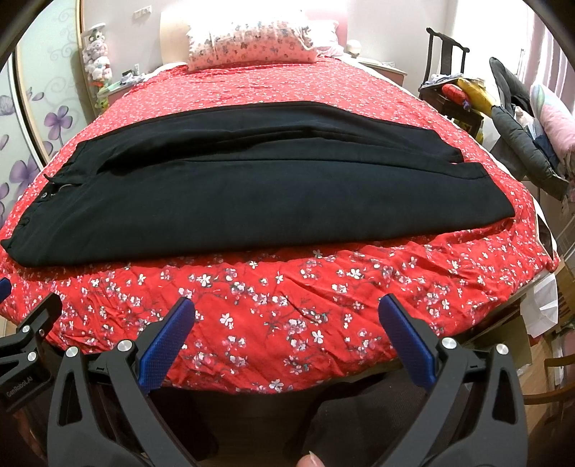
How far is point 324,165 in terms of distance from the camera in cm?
26.1

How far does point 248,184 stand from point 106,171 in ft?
0.868

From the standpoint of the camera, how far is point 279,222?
0.648 ft

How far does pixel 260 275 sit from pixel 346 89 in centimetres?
67.3

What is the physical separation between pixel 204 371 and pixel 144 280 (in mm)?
93

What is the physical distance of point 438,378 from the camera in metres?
0.045

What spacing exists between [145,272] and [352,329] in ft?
0.593

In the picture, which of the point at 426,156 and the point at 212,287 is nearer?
the point at 212,287

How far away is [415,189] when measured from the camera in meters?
0.238

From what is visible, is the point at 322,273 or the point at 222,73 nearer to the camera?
the point at 322,273

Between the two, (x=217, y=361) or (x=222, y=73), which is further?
(x=222, y=73)

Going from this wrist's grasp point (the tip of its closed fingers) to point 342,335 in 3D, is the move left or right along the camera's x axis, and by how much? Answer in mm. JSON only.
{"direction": "right", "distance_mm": 41}

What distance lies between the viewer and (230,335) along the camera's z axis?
0.479 ft

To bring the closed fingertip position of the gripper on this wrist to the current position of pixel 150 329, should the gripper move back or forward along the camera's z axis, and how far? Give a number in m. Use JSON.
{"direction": "back", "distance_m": 0.055}

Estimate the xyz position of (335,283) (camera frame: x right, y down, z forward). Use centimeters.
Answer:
(3.9, 4.1, 17.1)

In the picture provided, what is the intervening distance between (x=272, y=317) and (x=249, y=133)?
255 mm

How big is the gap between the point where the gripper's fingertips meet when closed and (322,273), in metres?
0.057

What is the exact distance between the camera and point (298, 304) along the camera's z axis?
6.33 inches

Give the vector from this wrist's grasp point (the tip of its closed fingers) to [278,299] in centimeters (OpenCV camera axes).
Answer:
(-0.7, 1.5, 3.4)

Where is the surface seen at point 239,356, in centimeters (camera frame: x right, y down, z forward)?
(-3.4, 9.0, 14.0)

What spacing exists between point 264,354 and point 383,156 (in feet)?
0.961

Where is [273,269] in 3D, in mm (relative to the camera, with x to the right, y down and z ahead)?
(-10, 31, 180)

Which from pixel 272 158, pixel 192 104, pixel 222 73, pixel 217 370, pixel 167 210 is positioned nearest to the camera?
pixel 217 370

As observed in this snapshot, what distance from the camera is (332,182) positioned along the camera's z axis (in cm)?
23.5

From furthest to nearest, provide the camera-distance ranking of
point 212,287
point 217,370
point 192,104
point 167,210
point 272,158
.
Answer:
1. point 192,104
2. point 272,158
3. point 167,210
4. point 212,287
5. point 217,370

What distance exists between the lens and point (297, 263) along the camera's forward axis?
0.611 ft

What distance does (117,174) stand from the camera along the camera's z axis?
266 millimetres
